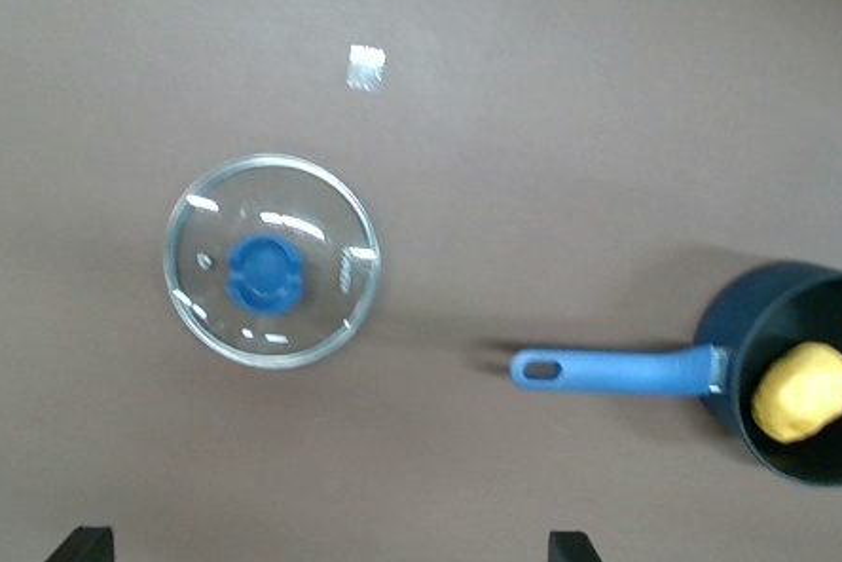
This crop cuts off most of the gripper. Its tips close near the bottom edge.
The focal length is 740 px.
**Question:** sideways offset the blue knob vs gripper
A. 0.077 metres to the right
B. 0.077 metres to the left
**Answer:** B

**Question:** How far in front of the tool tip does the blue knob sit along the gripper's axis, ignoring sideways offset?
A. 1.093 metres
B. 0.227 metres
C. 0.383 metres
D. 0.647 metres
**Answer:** C

